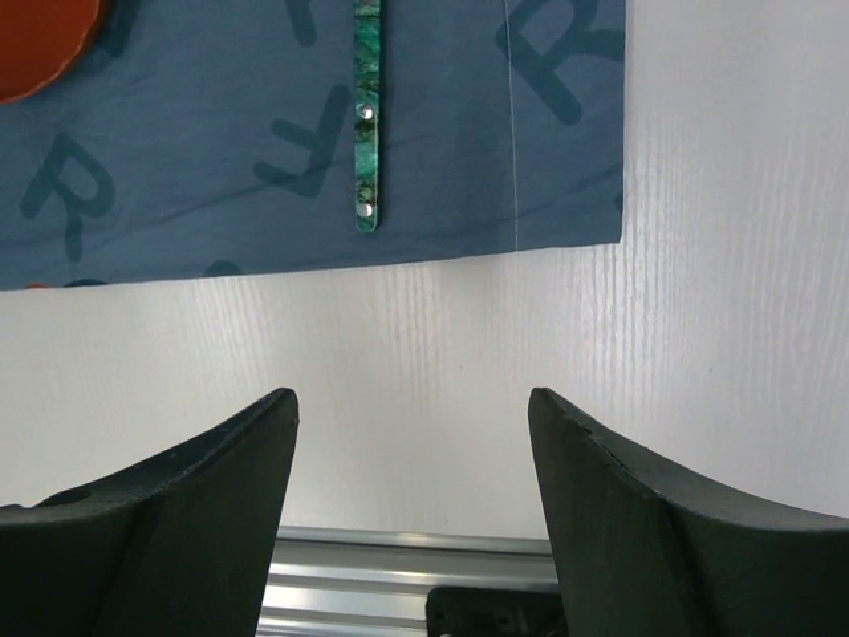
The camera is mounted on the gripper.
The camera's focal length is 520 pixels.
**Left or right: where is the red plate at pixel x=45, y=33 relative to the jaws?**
left

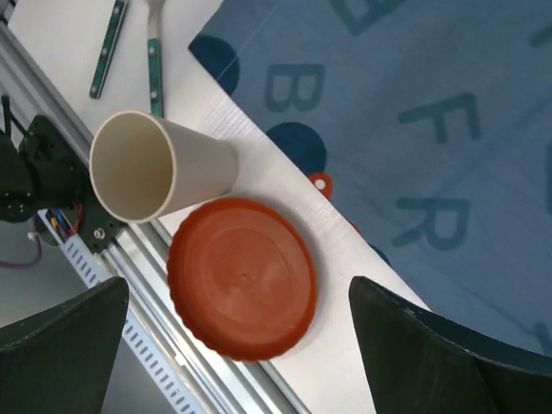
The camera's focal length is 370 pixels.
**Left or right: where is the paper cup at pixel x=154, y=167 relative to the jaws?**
left

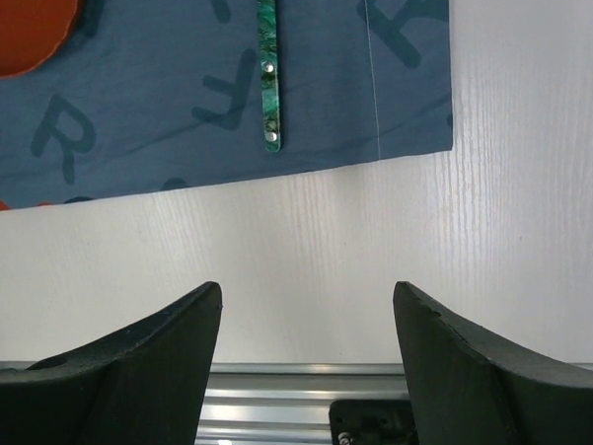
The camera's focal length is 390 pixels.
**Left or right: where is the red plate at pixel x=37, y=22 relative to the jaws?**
left

